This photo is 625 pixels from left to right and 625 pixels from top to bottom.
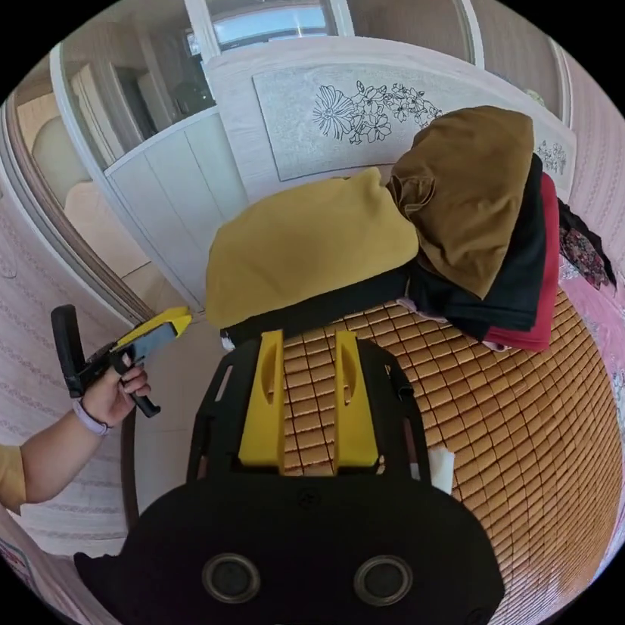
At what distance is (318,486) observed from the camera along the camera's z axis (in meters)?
0.043

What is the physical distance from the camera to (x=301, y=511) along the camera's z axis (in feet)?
0.121

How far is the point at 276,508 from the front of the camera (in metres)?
0.037

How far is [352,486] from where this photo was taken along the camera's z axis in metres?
0.042

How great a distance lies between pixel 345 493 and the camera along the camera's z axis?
4.1 centimetres
